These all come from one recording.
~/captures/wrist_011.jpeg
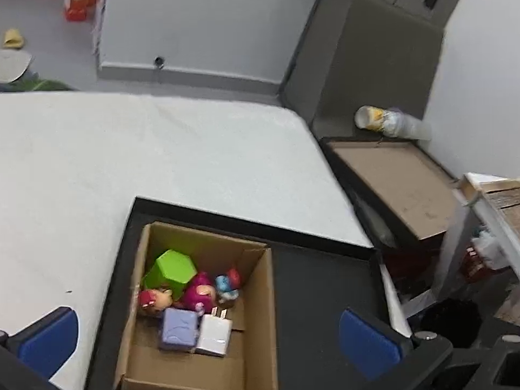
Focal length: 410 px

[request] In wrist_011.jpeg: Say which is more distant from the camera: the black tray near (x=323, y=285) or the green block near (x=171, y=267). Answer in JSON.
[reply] {"result": "black tray"}
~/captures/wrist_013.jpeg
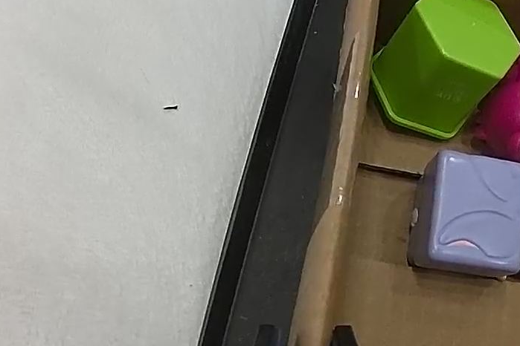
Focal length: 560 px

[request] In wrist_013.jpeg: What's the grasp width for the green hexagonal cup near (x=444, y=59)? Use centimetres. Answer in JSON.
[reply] {"result_cm": 4.6}
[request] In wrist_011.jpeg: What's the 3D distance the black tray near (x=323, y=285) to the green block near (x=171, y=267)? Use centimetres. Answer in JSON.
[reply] {"result_cm": 25.9}
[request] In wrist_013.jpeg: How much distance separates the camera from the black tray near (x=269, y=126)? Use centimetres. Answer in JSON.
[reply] {"result_cm": 25.1}
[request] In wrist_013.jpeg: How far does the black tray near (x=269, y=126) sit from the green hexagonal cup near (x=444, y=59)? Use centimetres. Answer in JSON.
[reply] {"result_cm": 8.6}
